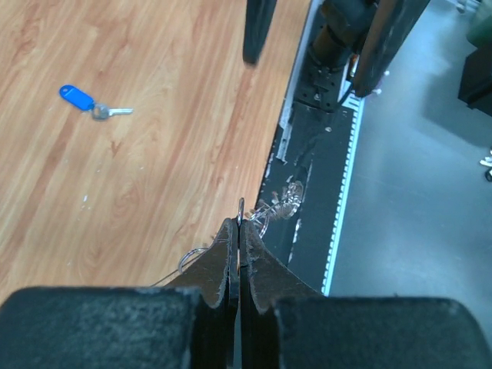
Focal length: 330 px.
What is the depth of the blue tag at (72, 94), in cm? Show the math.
Actual size ≈ 4.9 cm
Endpoints: (61, 87), (92, 107)
Size in pixels = √((92 − 61)² + (107 − 87)²) = 37 px
Distance from the camera = focal length × actual size / size in pixels = 330 × 4.9 / 37 = 43.7 cm
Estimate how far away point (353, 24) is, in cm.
43.1
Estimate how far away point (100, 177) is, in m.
0.42
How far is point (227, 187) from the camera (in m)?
0.46
